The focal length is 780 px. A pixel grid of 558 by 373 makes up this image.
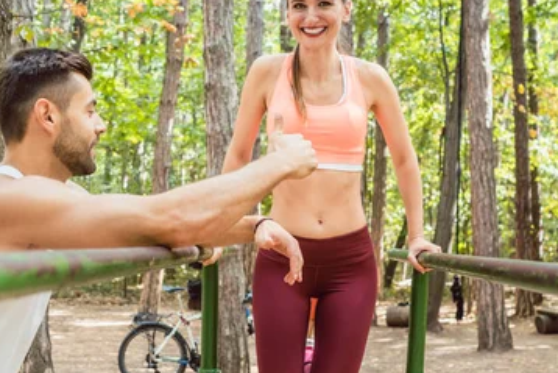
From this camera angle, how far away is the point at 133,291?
17536 mm

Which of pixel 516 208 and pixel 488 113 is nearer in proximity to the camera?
pixel 488 113

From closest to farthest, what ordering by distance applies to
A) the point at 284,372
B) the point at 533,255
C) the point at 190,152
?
the point at 284,372
the point at 533,255
the point at 190,152

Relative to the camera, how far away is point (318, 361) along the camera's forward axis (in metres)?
2.78

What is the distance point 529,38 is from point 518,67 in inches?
81.9

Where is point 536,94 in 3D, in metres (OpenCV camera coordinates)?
(4.46, -1.58, 13.66)

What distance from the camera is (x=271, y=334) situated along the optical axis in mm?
2738

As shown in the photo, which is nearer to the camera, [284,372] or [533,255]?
[284,372]

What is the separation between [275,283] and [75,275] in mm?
1948

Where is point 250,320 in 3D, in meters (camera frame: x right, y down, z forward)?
(-0.35, 1.60, 9.25)

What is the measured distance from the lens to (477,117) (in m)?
9.72

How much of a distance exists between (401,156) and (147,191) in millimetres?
16946

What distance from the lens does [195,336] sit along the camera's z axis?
8.32 m

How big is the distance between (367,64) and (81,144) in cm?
128

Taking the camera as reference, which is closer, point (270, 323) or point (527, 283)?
point (527, 283)

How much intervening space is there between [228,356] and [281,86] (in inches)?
181

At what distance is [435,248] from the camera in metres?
2.49

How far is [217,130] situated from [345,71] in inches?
158

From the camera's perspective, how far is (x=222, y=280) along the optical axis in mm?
6899

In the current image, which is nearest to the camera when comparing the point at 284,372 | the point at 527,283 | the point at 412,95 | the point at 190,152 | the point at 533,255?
the point at 527,283

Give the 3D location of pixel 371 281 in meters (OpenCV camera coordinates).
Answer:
(0.34, 0.35, 2.86)

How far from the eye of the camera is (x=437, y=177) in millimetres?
20121

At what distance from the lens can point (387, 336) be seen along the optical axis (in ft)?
37.3
